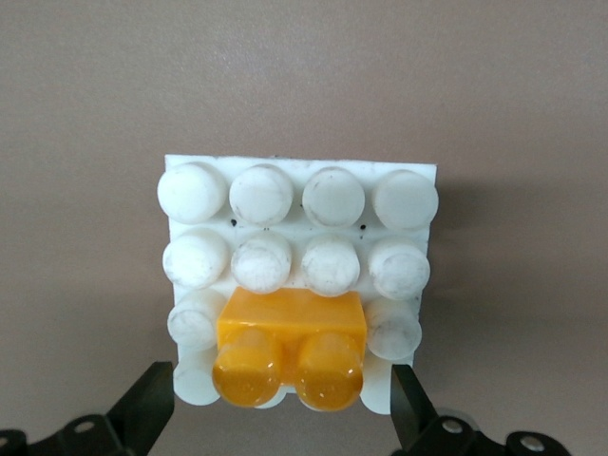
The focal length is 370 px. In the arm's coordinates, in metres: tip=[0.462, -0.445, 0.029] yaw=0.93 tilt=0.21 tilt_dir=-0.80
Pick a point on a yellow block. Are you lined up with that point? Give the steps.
Yellow block: at (291, 347)
Where the gripper would land: (283, 371)
Offset right in the image ≈ 0.004 m
Offset up in the image ≈ 0.016 m
Image right, in the arm's axes = (cos(yaw), sin(yaw)) = (cos(0.93), sin(0.93)) = (0.598, 0.802)
Image up, in the arm's axes = (-sin(yaw), cos(yaw)) = (-0.802, 0.598)
Move = offset right × image right + offset up × image up = 0.004 × (0.598, 0.802) + 0.016 × (-0.802, 0.598) = (-0.010, 0.013) m
New position = tip + move = (0.462, -0.445) + (-0.010, 0.013) = (0.452, -0.432) m
Length of the move = √((-0.010)² + 0.013²) = 0.016 m
Lined up (within 0.02 m)? 0.016 < 0.02, so yes
